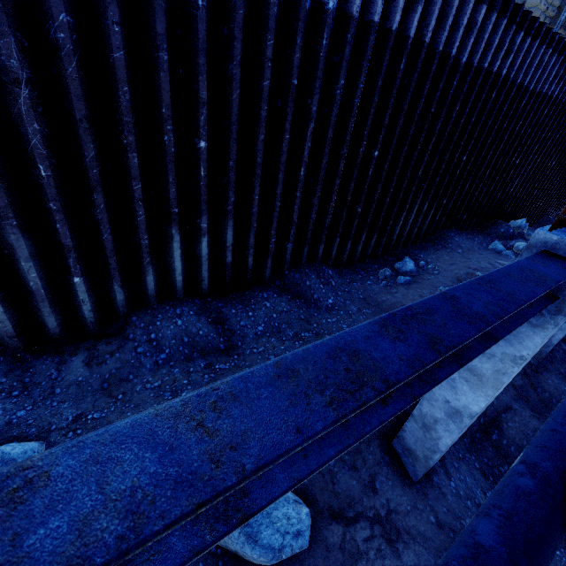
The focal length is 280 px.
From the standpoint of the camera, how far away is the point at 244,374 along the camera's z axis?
1.05m

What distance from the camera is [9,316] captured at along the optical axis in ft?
13.5

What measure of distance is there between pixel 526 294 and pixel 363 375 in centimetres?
157

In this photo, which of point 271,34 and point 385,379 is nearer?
point 385,379

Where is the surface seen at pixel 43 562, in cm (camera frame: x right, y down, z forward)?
(-50, 58, 59)

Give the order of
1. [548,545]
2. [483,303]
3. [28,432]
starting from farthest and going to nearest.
1. [28,432]
2. [548,545]
3. [483,303]

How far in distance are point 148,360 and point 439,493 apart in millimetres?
5440

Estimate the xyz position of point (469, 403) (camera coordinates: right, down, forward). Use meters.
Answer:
(2.43, 1.57, 3.69)

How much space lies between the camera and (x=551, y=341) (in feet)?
22.4

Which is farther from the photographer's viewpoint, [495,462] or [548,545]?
[495,462]

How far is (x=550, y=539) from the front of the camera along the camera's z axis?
3.10 meters

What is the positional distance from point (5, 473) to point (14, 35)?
415cm

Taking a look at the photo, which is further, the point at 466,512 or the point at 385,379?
the point at 466,512

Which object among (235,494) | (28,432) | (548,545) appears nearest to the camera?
(235,494)

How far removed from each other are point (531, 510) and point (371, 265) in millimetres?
6065

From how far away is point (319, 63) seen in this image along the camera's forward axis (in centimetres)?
461

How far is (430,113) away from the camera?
664cm

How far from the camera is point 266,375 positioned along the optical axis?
1.06 m

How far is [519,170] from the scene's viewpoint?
36.9 ft

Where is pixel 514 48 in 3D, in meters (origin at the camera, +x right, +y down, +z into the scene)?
(5.75, -5.84, 7.04)

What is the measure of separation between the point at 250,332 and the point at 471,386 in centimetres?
378

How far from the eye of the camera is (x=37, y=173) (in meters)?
3.48

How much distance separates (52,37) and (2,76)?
0.66 meters
